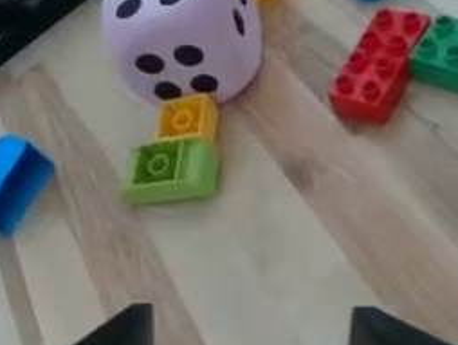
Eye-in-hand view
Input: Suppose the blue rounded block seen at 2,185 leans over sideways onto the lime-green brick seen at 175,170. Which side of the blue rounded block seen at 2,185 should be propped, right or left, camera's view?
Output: Right.
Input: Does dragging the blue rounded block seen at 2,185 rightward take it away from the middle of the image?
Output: No.
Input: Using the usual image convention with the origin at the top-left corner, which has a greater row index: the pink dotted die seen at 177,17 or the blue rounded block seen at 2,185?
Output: The blue rounded block.
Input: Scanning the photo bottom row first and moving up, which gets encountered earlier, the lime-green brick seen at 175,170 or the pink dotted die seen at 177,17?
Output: The lime-green brick.
